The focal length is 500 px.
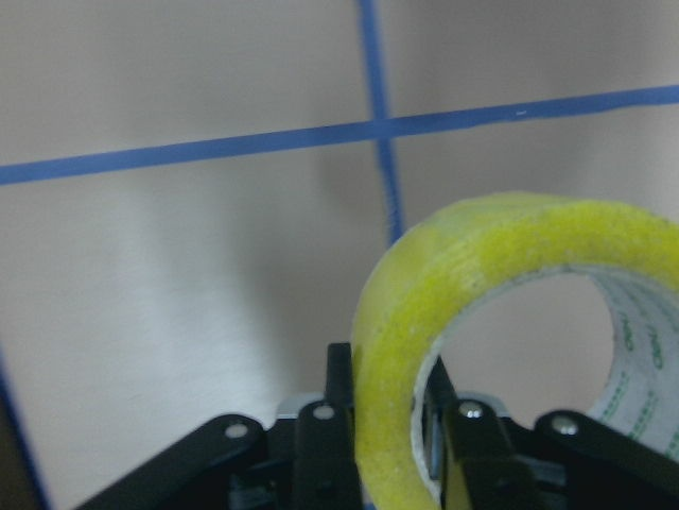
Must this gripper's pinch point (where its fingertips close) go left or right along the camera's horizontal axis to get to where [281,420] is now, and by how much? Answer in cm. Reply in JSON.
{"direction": "left", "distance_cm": 2.7}

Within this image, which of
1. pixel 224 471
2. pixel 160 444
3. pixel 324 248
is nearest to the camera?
pixel 224 471

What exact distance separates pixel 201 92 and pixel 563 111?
17.2 centimetres

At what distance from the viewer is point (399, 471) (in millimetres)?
121

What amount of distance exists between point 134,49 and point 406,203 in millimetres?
143

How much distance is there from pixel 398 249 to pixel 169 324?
0.16 m

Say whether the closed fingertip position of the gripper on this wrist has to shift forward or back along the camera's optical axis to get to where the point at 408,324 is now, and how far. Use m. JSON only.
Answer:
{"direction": "back", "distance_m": 0.046}

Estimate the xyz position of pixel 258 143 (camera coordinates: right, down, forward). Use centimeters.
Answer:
(-4.3, -5.2, 23.5)

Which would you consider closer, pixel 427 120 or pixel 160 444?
pixel 427 120

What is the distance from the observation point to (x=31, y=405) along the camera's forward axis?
0.849 ft

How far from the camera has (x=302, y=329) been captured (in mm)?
259

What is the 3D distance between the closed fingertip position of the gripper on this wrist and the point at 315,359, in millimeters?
110

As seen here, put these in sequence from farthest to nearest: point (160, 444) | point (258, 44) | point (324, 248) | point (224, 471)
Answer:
point (160, 444), point (324, 248), point (258, 44), point (224, 471)

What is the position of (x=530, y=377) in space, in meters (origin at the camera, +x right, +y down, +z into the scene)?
(0.101, 0.069, 0.274)

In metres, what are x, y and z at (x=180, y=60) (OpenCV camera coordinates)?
(-0.076, -0.087, 0.224)

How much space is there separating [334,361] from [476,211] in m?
0.06

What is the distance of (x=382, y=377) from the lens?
117mm

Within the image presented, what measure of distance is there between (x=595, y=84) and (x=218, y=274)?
0.21 m

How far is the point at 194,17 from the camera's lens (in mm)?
220

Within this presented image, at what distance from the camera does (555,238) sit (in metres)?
0.11

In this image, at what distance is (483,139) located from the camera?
0.790 ft

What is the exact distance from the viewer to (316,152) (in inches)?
9.37

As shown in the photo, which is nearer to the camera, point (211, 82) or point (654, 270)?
point (654, 270)

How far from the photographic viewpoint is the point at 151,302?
9.92 inches

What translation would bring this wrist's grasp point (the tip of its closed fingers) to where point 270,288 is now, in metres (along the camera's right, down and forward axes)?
(-0.051, -0.021, 0.094)

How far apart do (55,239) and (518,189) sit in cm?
22.9

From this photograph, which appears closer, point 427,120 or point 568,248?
point 568,248
